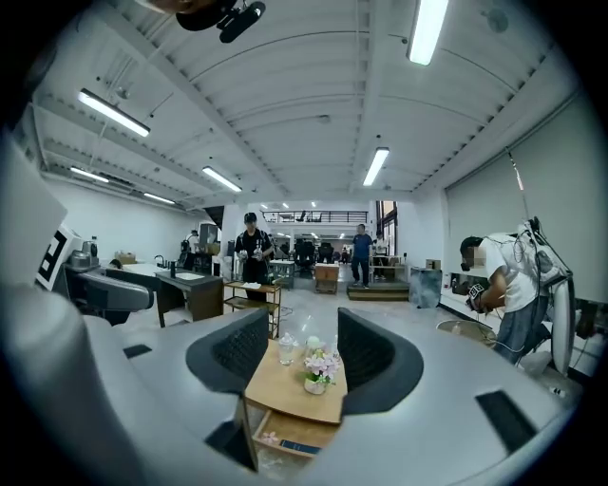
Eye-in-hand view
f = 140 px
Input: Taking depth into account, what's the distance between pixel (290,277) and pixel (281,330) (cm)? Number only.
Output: 224.0
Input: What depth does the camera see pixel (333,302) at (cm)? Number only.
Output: 293.7
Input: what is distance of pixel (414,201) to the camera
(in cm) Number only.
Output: 333.1
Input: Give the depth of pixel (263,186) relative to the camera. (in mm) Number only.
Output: 3705
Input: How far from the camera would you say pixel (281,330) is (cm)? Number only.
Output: 175.5
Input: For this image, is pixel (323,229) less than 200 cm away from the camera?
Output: no
